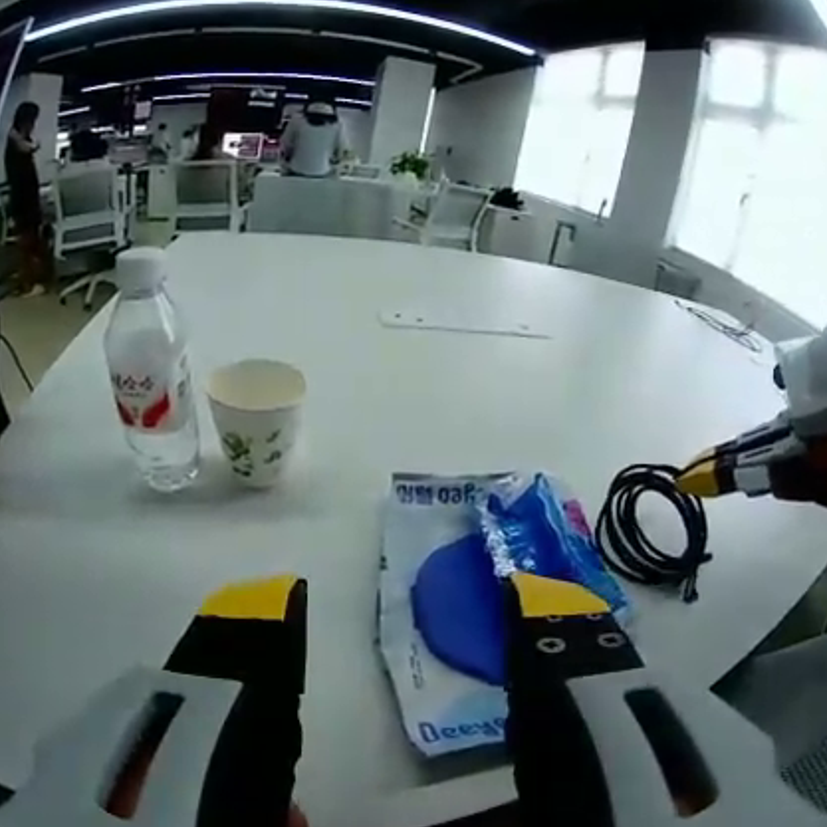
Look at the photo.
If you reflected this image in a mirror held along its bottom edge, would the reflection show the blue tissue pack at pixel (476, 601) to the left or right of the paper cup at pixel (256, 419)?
right
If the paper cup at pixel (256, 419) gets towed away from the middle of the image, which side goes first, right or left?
left
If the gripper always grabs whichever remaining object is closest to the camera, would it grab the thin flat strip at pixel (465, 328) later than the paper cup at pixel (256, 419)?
yes
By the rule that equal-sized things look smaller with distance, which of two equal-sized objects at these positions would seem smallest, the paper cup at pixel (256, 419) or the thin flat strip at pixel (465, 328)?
the thin flat strip
